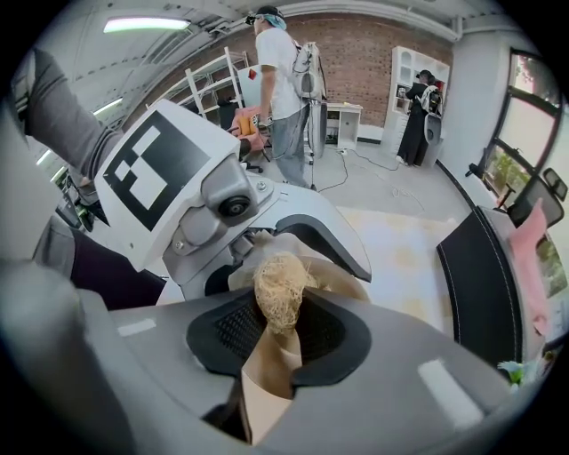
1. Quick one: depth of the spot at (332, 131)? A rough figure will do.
222 centimetres
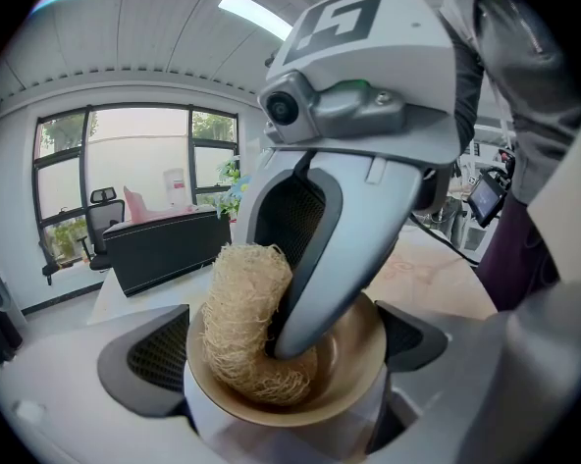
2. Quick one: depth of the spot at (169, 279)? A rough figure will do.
20 centimetres
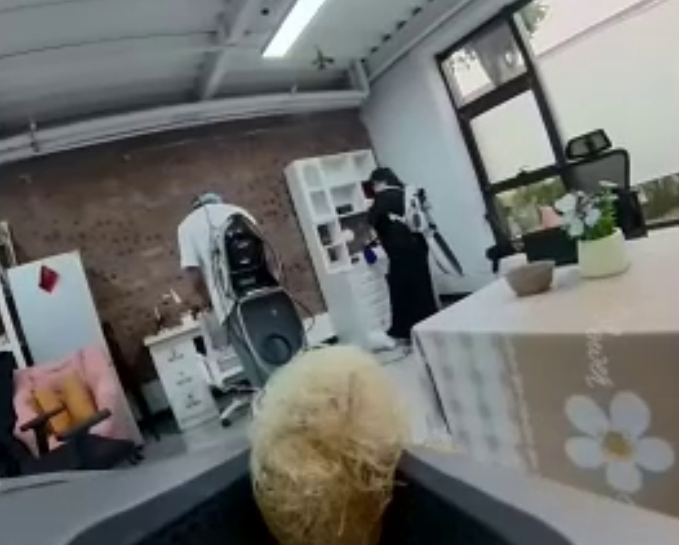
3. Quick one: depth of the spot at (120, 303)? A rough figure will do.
309 centimetres
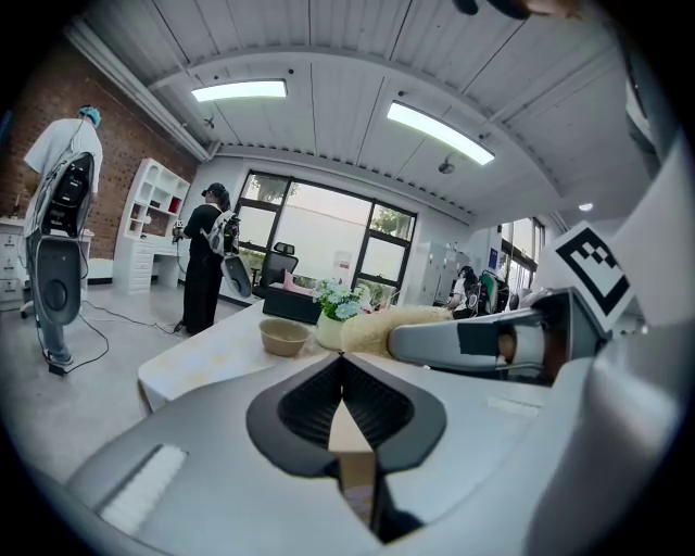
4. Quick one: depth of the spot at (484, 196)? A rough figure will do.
216 centimetres
